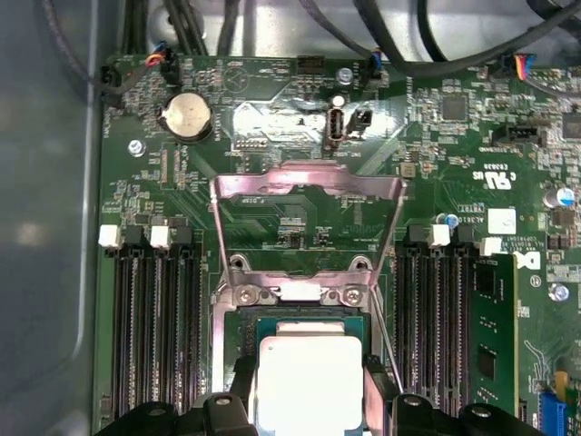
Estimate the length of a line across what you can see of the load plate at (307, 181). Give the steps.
Physical size ~ 6.9 cm
Edge pixels: (223, 275), (381, 272)
Size in pixels = sqrt((381 - 223)**2 + (275 - 272)**2) = 158 px
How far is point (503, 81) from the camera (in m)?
0.169
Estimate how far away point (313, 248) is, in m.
0.163
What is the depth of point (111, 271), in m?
0.157
